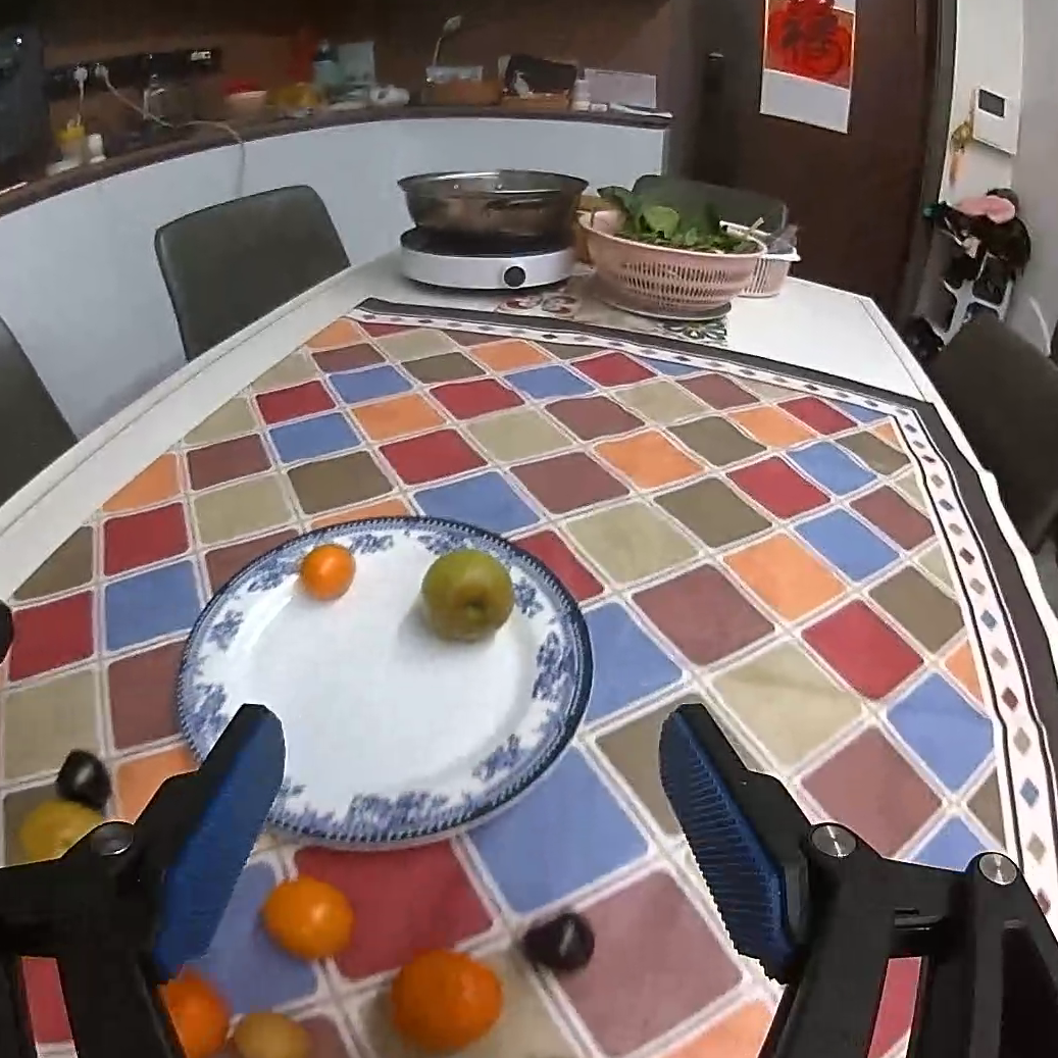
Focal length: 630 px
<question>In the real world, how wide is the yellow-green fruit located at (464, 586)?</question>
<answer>Approximately 4.6 cm</answer>
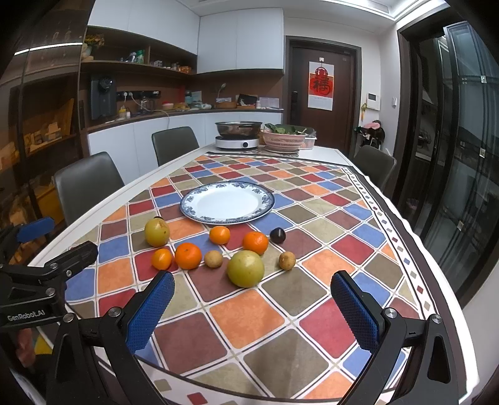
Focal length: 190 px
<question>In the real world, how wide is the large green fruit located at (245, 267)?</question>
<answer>Approximately 4.7 cm</answer>
